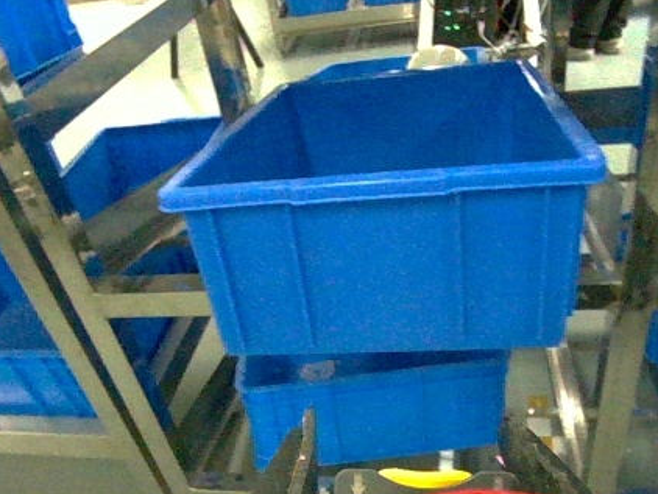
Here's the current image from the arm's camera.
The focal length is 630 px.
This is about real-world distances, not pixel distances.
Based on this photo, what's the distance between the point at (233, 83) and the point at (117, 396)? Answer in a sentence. The straight-line distance between the point at (233, 83) and the point at (117, 396) is 713mm.
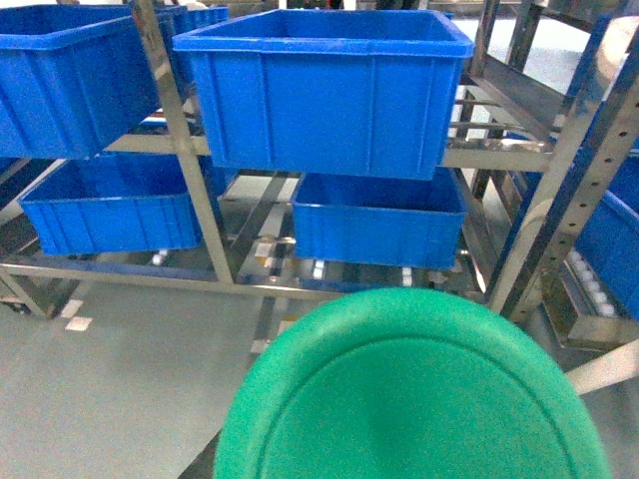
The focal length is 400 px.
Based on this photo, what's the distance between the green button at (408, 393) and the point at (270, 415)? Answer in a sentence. The straight-line distance between the green button at (408, 393) and the point at (270, 415) is 33mm.
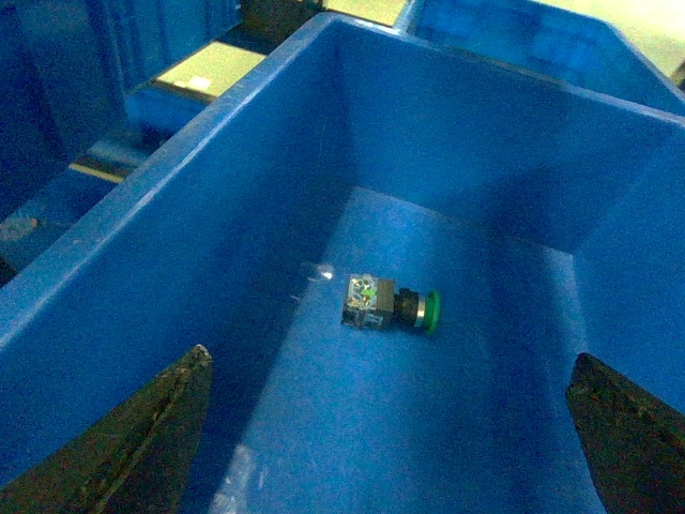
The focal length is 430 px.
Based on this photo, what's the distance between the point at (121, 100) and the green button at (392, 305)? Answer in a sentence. The straight-line distance between the point at (121, 100) and the green button at (392, 305) is 392mm.
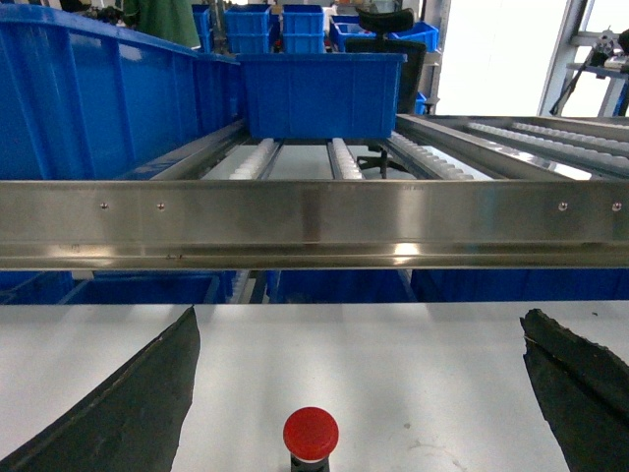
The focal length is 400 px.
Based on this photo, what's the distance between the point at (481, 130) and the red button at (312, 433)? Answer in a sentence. The straight-line distance between the point at (481, 130) and the red button at (312, 433) is 1115mm.
